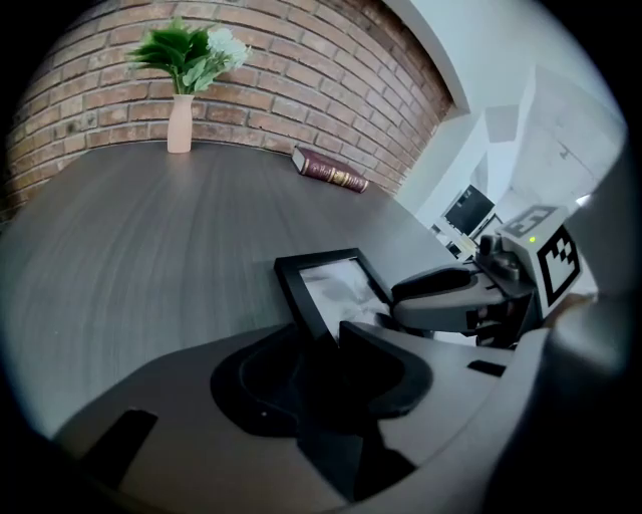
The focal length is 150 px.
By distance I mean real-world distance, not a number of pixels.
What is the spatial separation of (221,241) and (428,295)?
0.686ft

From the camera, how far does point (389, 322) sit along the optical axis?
5.55 inches

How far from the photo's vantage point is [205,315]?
3.56 inches

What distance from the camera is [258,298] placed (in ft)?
0.387

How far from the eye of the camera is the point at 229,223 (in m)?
0.161

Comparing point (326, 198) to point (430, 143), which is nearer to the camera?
point (326, 198)

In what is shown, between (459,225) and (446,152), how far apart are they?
1075 millimetres

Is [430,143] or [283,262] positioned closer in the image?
[283,262]

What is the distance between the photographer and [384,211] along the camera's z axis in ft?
1.458

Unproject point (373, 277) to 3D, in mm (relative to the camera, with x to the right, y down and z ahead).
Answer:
(65, 30, 175)

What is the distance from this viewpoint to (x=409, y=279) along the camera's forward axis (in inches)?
6.75

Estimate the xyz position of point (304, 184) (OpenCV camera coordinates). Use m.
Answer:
(-0.036, -0.158, 0.333)

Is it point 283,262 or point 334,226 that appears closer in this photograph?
point 283,262

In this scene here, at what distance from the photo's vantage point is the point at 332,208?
297 mm

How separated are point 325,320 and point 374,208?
38.1 centimetres

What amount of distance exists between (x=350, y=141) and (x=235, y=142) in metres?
0.434

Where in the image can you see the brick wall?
[300, 59]

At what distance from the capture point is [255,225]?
177 millimetres
